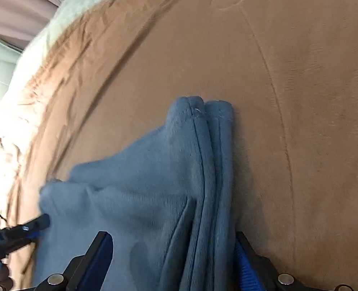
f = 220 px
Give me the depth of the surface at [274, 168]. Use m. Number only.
0.106

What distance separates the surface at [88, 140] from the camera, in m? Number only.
0.241

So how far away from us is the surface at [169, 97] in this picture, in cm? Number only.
18.1

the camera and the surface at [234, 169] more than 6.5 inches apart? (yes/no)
no

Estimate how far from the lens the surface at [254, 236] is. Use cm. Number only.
9.9

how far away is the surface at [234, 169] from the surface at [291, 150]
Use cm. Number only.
3.2

